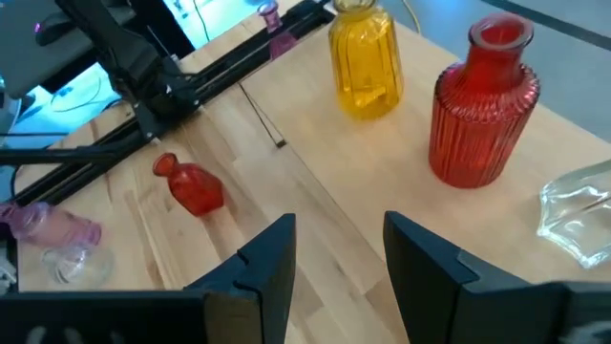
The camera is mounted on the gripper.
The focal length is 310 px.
**Tell me if the red vase at (487,87) would slide into a 4 cm opening without touching the sides. (yes/no)**
no

